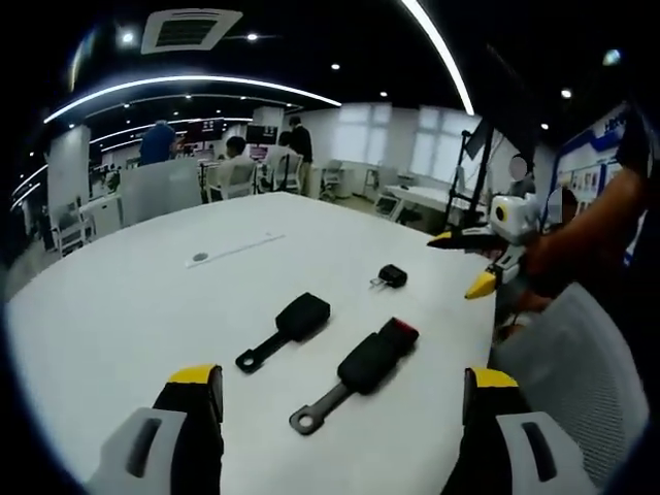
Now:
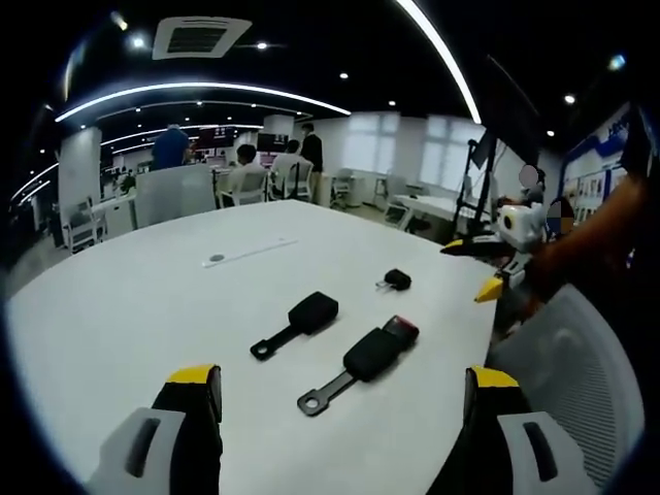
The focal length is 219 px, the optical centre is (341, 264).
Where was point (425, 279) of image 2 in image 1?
[422, 276]
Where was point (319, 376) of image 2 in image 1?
[311, 390]
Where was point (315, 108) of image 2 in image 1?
[305, 100]
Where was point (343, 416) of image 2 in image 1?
[340, 432]
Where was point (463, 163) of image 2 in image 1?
[456, 154]
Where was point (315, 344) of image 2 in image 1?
[305, 353]
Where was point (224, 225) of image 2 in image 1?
[211, 220]
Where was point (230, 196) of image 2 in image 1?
[218, 190]
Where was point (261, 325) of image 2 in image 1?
[247, 331]
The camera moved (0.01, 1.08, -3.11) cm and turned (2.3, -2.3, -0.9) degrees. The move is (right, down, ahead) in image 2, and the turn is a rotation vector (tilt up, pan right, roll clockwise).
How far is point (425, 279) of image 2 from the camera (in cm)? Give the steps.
Same point in image 1: (422, 276)
Lens distortion: small
With the camera's turn undone = (422, 276) rotated by (-2.3, 2.3, 0.9) degrees = (432, 286)
Disparity in x = 432 - 425 = 7 px, too small to triangulate
Depth ≈ 50.3 cm
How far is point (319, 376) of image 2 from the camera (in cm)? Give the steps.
Same point in image 1: (311, 390)
Lens distortion: too large to triangulate
Depth ≈ 24.5 cm
